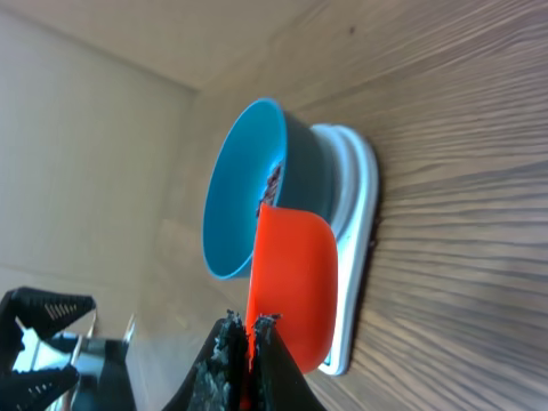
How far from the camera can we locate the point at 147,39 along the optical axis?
2.615 feet

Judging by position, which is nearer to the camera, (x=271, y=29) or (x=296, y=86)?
(x=296, y=86)

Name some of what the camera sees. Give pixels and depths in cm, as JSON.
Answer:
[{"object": "scoop", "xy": [291, 284], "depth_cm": 12.0}, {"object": "bowl", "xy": [234, 195], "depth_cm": 41.7}]

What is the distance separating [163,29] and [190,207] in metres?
0.375

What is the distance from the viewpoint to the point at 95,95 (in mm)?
959

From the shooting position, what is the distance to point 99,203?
101.2 cm

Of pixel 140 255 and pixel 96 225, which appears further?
pixel 140 255

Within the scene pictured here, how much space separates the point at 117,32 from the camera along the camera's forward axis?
801 mm

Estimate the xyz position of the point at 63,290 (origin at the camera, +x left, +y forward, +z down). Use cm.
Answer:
(59.0, 100.5, 23.8)

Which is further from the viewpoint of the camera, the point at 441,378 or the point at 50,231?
the point at 50,231

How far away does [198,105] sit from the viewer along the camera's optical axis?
1.020 metres

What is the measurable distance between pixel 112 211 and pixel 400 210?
91.8 cm

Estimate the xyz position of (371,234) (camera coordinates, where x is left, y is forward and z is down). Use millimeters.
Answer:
(-84, 324, 25)

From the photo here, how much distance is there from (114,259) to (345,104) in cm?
88.3

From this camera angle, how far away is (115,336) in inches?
42.69

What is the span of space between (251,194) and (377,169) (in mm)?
146

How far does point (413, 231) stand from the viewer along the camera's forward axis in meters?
0.288

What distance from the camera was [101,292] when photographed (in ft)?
3.441
